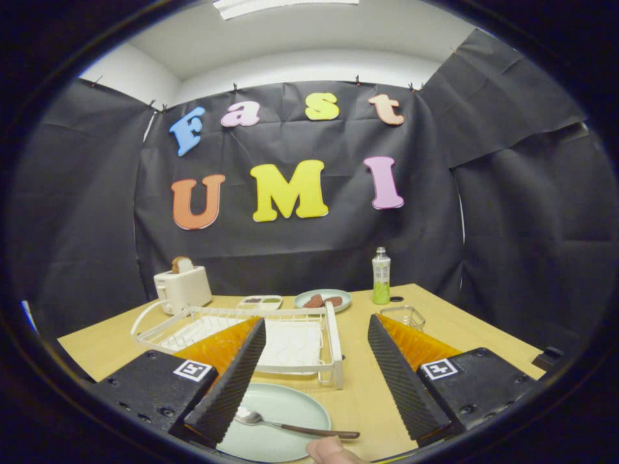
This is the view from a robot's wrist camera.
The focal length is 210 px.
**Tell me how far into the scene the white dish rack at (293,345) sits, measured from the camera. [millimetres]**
The camera is 390 mm from the white dish rack at (293,345).

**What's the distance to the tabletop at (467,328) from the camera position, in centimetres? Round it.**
Maybe 32 cm.

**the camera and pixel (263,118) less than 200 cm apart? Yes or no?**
Yes

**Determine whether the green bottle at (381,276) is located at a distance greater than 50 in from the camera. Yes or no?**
No

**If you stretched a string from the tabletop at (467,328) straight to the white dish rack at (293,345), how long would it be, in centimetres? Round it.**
roughly 41 cm

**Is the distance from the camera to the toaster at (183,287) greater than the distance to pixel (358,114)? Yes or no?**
No

